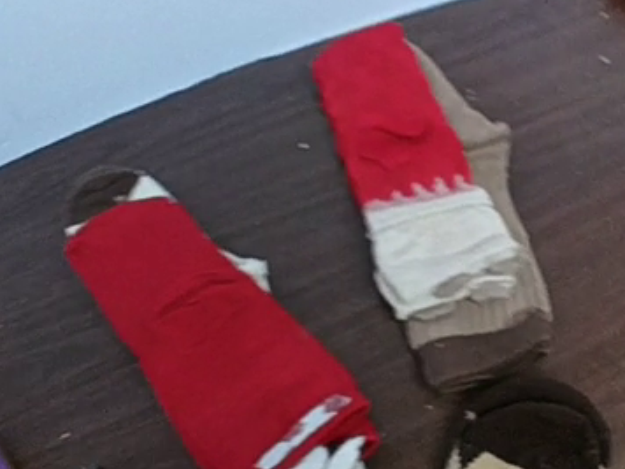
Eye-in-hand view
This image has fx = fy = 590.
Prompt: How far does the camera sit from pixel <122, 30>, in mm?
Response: 477 millimeters

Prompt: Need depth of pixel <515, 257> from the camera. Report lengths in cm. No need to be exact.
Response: 32 centimeters

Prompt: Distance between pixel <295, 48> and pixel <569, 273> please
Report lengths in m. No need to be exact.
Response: 0.33 meters

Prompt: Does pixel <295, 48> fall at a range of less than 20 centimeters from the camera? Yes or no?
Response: no

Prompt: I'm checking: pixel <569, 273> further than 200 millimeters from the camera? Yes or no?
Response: yes

